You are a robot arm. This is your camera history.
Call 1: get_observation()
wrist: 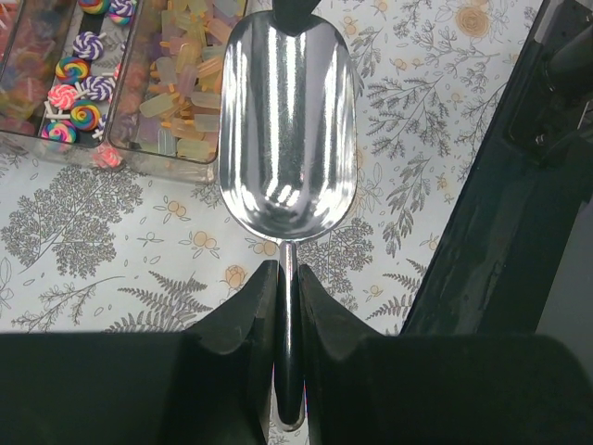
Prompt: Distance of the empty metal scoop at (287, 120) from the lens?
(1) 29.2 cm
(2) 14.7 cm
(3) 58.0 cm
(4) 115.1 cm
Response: (2)

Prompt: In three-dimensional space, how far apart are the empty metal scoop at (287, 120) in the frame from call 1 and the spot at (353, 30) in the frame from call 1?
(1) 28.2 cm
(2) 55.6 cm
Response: (1)

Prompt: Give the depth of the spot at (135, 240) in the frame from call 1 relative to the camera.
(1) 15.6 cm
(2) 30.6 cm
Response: (2)

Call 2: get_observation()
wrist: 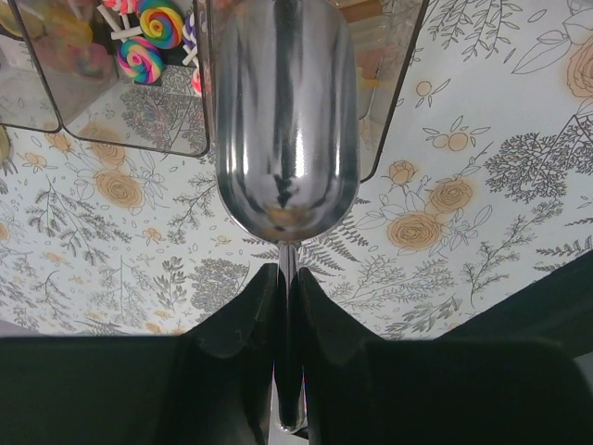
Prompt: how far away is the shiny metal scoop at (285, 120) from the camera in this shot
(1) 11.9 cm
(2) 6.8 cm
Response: (1)

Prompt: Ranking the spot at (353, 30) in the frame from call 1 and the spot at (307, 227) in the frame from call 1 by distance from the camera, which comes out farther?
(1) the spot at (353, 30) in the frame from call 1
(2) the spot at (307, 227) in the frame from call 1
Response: (1)

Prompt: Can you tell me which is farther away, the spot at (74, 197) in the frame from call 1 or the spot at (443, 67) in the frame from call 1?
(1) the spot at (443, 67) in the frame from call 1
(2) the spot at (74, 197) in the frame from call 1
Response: (1)

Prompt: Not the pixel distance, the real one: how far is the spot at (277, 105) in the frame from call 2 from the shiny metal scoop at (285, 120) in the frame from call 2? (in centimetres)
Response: 0.6 cm

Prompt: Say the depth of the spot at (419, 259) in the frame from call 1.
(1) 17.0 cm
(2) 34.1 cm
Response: (2)

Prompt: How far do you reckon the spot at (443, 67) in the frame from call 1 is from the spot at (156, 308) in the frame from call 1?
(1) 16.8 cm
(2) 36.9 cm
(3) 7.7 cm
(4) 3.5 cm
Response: (2)

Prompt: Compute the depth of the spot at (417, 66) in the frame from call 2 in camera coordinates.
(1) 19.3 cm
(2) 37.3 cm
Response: (1)

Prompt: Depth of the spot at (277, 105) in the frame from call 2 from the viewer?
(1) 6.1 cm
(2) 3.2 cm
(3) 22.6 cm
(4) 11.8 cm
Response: (4)

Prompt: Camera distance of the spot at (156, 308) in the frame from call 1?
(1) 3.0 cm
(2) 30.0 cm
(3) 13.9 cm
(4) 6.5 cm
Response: (2)

